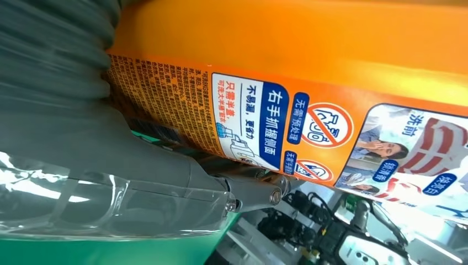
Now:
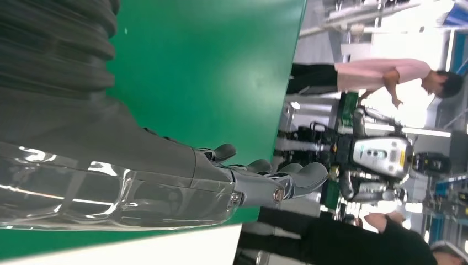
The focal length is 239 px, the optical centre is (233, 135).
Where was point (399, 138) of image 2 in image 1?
[399, 254]
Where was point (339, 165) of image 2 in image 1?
[320, 252]
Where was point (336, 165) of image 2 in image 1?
[318, 250]
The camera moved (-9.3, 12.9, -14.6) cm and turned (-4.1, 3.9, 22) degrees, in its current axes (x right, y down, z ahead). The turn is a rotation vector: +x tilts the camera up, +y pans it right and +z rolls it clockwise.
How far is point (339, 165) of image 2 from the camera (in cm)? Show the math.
Match in image 1: (320, 252)
Lens distortion: small
Corrected for the turn = (320, 252) rotated by (4.1, -3.9, -22) degrees = (332, 194)
Shift in y = 194 − 165 = 29 px
Pixels from centre = 194 − 135 = 59 px
Depth = (focal length × move down − pixels from centre × move ahead) / shift = (239 × 12.9 − 59 × (-14.6)) / 29 = (3083.1 − (-861.4)) / 29 = 3944.5 / 29 = 136.0 cm
